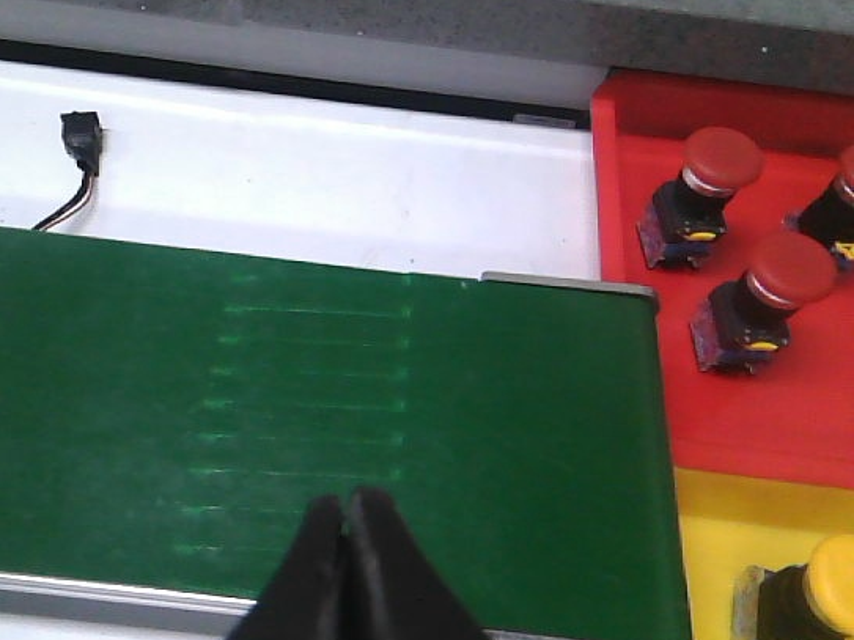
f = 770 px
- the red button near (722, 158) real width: 3.6 centimeters
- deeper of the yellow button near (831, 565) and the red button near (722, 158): the red button
